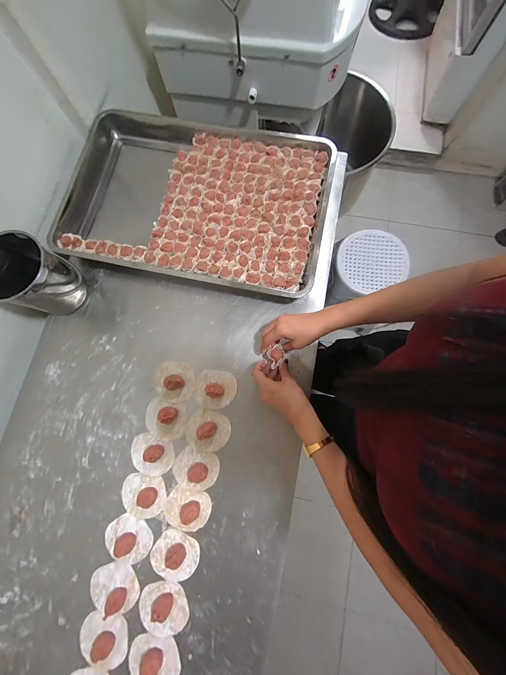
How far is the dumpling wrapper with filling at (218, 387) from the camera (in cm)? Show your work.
Opposite edges: (195, 389), (237, 389)
Physical span ≈ 8.5 cm
Span in the image = 237 − 195 = 42 px
Focal length ≈ 240 px
Depth = focal length × physical span / span in the image = 240 × 8.5 / 42 = 48.6 cm
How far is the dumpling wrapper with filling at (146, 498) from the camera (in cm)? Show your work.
Opposite edges: (141, 473), (141, 519)
Physical span ≈ 8.8 cm
Span in the image = 519 − 473 = 46 px
Depth = focal length × physical span / span in the image = 240 × 8.8 / 46 = 45.9 cm
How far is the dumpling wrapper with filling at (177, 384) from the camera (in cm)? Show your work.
Opposite edges: (175, 362), (175, 402)
Physical span ≈ 8.4 cm
Span in the image = 402 − 362 = 40 px
Depth = focal length × physical span / span in the image = 240 × 8.4 / 40 = 50.4 cm
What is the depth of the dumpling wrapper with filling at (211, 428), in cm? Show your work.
Opposite edges: (185, 430), (231, 430)
Physical span ≈ 9.0 cm
Span in the image = 231 − 185 = 46 px
Depth = focal length × physical span / span in the image = 240 × 9.0 / 46 = 47.0 cm
